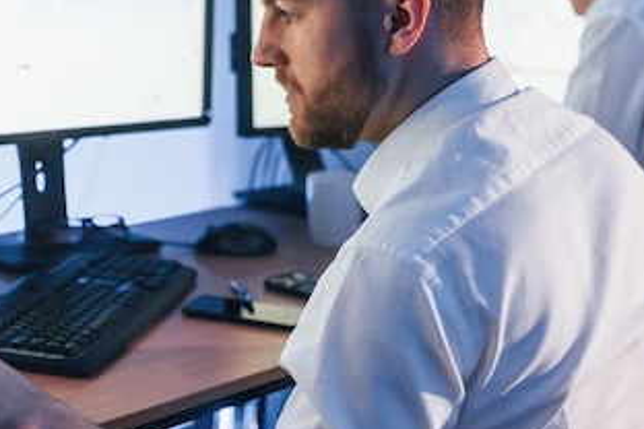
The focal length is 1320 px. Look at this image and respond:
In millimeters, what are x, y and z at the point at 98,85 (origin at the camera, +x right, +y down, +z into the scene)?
(-342, -198, 2002)

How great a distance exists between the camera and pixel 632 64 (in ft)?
6.86

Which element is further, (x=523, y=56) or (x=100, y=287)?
(x=523, y=56)

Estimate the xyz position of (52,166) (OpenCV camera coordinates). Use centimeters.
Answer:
(-41, -7, 201)

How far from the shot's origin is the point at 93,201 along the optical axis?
250 cm

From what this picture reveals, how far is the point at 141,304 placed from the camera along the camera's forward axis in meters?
1.63

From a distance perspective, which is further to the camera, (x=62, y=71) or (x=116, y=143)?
(x=116, y=143)

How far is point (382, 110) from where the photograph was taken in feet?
4.06

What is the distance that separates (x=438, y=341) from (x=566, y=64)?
189 centimetres

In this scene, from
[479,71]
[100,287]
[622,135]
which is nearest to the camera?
[479,71]

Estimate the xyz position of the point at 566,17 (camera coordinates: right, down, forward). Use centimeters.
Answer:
(50, -40, 276)

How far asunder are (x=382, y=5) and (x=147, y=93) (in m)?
0.96

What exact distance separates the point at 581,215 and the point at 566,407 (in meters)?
0.16

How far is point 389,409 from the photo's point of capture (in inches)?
39.7

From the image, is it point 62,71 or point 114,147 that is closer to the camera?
point 62,71

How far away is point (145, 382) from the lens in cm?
142

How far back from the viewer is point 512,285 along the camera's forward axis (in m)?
1.03

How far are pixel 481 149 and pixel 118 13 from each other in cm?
104

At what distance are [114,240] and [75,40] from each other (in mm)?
309

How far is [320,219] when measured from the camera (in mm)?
2128

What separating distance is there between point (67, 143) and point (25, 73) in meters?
0.47

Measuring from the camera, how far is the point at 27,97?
1.90m

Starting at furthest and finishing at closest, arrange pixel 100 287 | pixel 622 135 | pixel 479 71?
pixel 622 135 → pixel 100 287 → pixel 479 71
